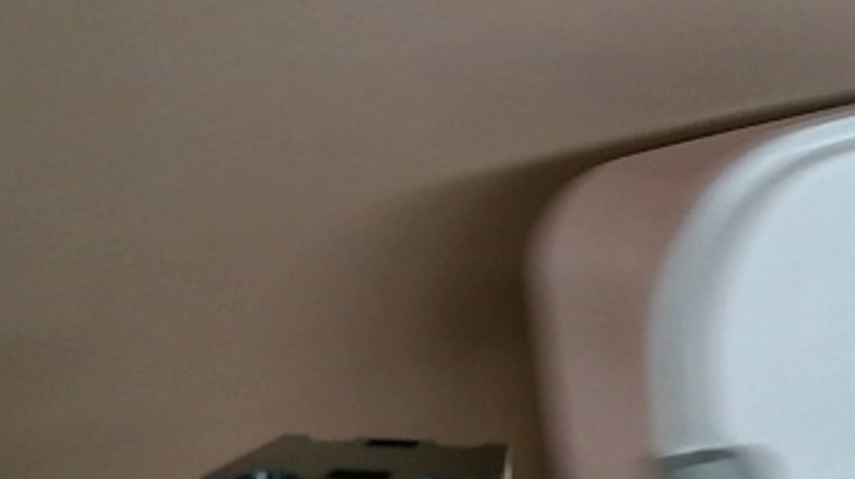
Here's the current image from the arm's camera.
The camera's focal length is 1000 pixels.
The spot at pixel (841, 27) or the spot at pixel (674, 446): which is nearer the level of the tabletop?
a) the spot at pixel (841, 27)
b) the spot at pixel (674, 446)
a)
